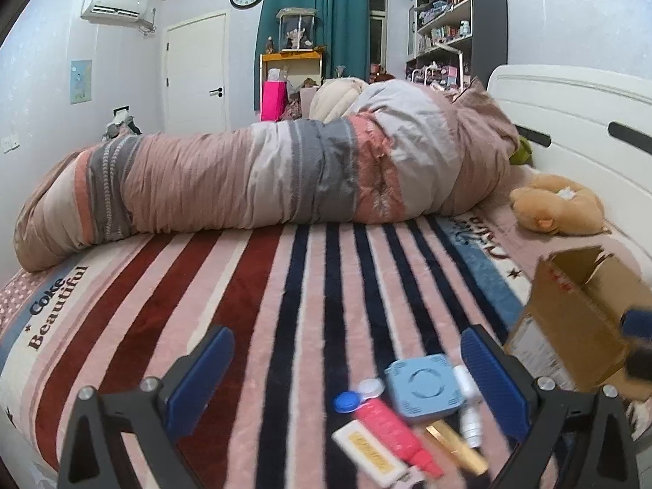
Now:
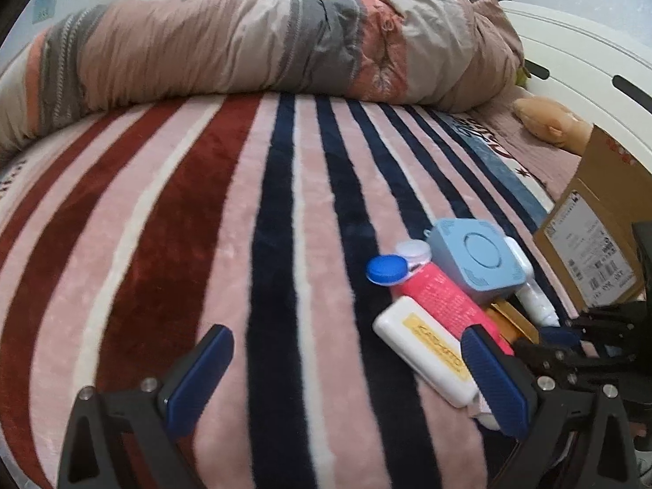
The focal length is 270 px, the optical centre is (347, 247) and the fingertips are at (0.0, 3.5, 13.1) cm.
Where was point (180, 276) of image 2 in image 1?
[221, 398]
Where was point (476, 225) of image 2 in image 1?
[428, 362]
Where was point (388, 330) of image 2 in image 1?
[338, 440]
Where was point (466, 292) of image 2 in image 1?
[400, 418]
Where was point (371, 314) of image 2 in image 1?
[334, 428]
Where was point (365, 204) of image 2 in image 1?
[346, 349]
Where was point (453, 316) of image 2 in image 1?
[384, 434]
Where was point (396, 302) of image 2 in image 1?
[349, 423]
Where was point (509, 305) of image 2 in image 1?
[442, 423]
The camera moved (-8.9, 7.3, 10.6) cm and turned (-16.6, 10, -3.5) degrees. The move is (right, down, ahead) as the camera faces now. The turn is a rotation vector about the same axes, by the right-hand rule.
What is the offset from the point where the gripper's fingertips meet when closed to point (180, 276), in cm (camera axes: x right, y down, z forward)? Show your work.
Same point in image 1: (221, 398)
Lens distortion: too large to triangulate
Estimated depth ≈ 16.8 cm
Right of the camera ≈ -12.1 cm
Down from the camera ≈ 2.1 cm
From the fingertips = (right, down, depth) - fingertips = (-12.1, 2.1, 16.8) - (0.0, 3.5, 13.1) = (-12.1, -1.4, 3.7) cm
If I closed now, would that point be between the fingertips? no
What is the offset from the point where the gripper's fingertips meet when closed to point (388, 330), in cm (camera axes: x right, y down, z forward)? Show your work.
Same point in image 1: (338, 440)
Lens distortion: significant, but it mostly cancels in the depth
Without the rotation = (338, 440) rotated by (16.6, -10, 3.5) degrees = (286, 340)
Disparity in x = 286 - 388 = -102 px
Pixels from centre = 286 - 347 = -61 px
Depth = (focal length * move right - pixels from centre * move ahead) / disparity = (270 * (-8.9) - (-61) * 10.6) / (-102) = (-2403 - (-646.6)) / (-102) = -1756.4 / (-102) = 17.2 cm
Right of the camera ≈ 2.7 cm
Down from the camera ≈ 5.5 cm
From the fingertips = (right, down, depth) - fingertips = (2.7, 5.5, 17.2) - (0.0, 3.5, 13.1) = (2.7, 2.0, 4.1) cm
If I closed now, would that point be between the fingertips? no
